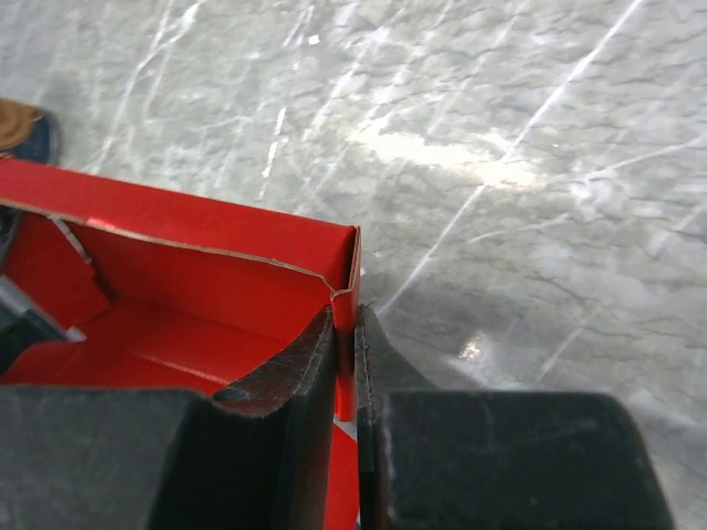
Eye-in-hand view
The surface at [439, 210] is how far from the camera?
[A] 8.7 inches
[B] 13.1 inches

A

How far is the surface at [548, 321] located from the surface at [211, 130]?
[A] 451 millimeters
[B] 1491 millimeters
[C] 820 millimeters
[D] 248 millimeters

D

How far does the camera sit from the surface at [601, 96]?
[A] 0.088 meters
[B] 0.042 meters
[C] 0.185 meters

C

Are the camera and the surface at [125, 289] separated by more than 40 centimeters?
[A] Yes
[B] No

B

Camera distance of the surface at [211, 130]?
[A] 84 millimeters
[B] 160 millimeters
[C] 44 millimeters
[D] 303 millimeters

D

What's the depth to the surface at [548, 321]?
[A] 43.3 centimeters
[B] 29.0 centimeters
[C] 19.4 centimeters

C

